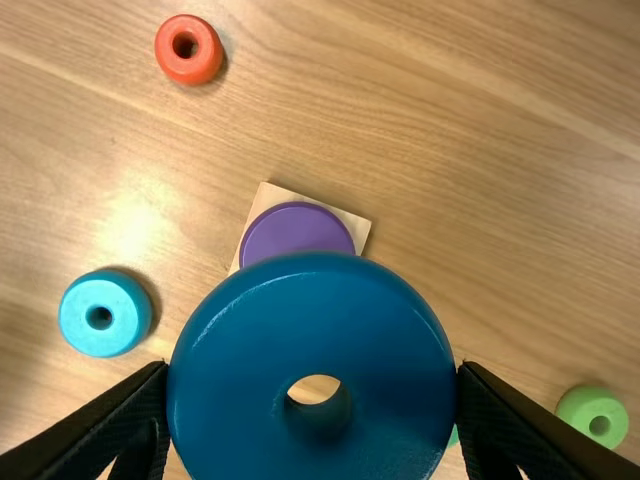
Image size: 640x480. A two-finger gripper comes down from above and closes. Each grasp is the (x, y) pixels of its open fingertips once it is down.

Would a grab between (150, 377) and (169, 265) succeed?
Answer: No

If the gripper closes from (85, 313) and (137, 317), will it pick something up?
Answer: No

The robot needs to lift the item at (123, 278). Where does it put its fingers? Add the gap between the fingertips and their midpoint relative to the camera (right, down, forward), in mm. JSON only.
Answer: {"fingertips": [[74, 263], [146, 355]], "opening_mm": 86, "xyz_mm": [-150, 51, 285]}

